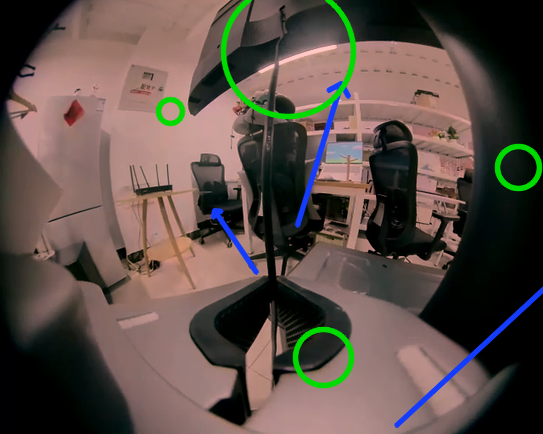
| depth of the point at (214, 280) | 0.93m |
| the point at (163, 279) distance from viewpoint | 0.83m |
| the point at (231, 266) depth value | 1.11m |
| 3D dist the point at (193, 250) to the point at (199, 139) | 1.42m |
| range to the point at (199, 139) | 1.43m |
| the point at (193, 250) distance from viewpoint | 1.27m |
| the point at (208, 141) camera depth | 1.58m |
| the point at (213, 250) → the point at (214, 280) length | 0.49m |
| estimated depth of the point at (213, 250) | 1.36m |
